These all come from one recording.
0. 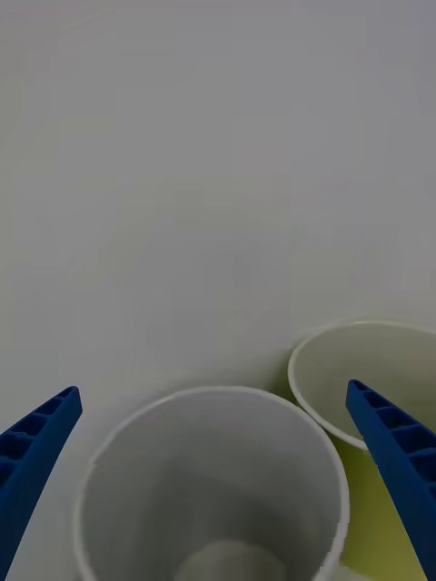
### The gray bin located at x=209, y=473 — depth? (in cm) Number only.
38.2

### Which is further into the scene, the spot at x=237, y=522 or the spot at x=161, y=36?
spot at x=237, y=522

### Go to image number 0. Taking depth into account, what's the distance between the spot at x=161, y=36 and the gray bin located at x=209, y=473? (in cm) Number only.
41.6

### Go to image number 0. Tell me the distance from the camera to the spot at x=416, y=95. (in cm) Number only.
38.8

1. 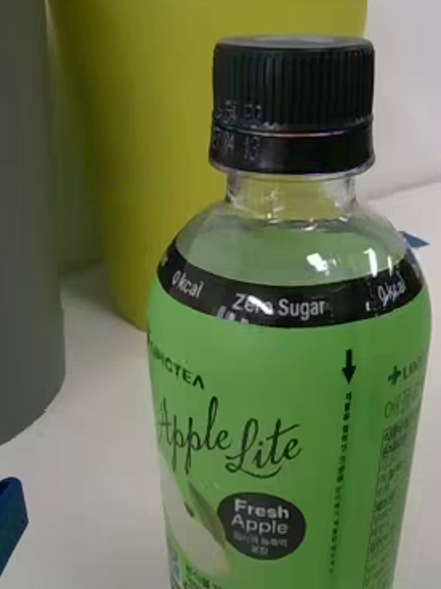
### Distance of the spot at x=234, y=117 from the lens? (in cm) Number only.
11.4

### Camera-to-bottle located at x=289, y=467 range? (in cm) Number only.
12.2

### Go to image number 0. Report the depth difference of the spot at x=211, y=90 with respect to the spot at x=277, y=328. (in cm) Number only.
-10.3

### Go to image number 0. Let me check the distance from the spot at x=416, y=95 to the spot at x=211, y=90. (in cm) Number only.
23.9

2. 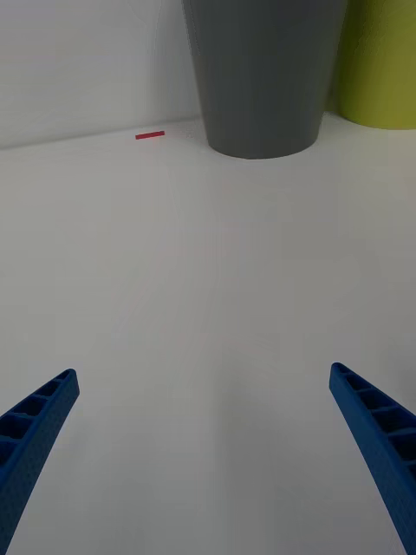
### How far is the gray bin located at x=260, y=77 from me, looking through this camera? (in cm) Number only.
36.6

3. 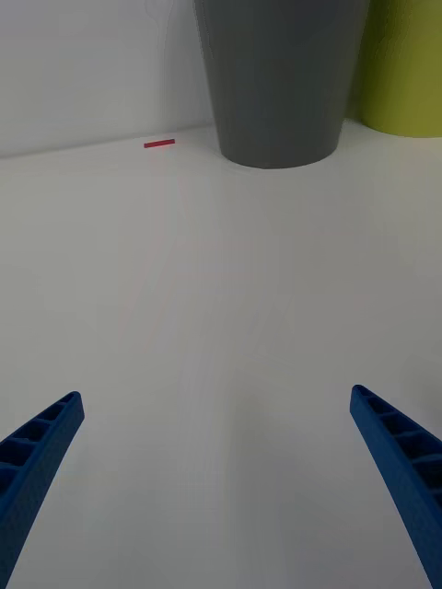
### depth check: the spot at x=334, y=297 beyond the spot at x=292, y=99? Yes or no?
no

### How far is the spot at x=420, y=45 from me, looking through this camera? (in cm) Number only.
39.7

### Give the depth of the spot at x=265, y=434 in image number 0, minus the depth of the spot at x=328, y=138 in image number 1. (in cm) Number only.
24.7

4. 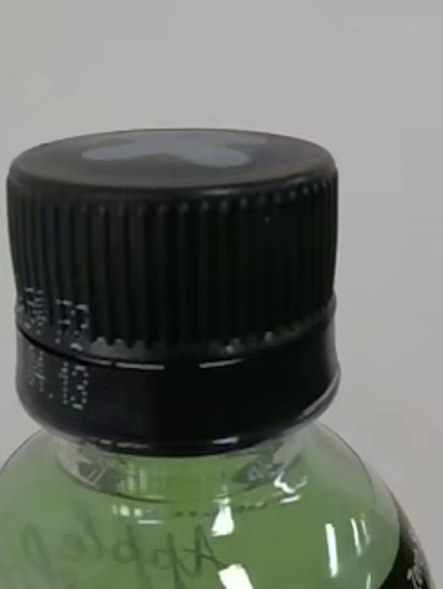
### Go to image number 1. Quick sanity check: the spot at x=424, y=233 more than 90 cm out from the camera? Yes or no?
no

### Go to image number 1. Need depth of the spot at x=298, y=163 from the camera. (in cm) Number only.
11.2

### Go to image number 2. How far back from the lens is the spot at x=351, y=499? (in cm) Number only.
14.9

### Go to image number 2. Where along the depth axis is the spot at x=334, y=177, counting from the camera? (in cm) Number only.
38.1

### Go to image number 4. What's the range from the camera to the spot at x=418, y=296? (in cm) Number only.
33.6

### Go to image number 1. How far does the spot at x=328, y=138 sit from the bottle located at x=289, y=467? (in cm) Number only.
6.3

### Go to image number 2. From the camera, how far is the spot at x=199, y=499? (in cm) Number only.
15.6

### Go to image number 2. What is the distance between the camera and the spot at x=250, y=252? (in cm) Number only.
29.9

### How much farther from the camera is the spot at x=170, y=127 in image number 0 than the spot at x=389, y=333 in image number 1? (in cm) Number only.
19.4

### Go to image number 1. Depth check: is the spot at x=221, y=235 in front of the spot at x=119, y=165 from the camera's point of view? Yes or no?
yes

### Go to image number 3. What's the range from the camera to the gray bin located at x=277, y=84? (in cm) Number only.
36.7

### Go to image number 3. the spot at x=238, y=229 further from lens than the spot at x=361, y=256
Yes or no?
yes

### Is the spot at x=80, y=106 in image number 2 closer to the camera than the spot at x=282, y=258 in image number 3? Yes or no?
no

